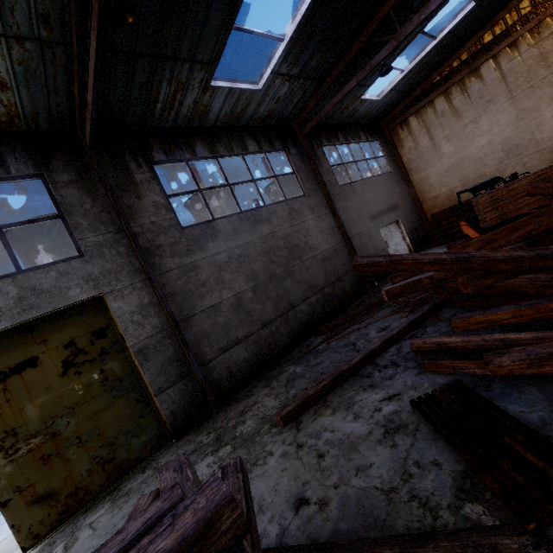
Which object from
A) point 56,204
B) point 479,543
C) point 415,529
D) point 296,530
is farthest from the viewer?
point 56,204

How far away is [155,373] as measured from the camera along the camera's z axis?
21.6 ft

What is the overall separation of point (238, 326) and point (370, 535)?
5.88m

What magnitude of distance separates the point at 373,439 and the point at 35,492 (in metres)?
6.27

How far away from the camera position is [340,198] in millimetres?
12539

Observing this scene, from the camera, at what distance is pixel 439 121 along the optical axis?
14.8m

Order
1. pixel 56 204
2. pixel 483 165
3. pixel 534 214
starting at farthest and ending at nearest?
pixel 483 165
pixel 56 204
pixel 534 214

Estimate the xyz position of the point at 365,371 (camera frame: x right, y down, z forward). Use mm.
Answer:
(1862, 1989, 5812)

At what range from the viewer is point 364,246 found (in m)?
12.8

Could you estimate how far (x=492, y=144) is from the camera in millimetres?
13641

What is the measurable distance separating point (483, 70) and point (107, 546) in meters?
19.1

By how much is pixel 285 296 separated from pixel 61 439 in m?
6.55

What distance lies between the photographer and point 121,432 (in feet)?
20.1

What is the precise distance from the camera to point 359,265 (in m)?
4.68

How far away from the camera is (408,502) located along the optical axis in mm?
2885

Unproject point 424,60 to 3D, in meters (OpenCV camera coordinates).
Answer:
(6.67, -9.71, 12.45)

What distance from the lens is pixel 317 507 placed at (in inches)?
129

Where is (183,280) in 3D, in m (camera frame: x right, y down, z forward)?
(-2.52, 0.11, 7.51)

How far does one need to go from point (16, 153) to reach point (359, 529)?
8963 mm

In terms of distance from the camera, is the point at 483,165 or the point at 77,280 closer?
the point at 77,280

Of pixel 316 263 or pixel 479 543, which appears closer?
pixel 479 543

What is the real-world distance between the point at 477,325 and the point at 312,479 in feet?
11.8

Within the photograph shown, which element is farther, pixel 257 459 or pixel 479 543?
pixel 257 459
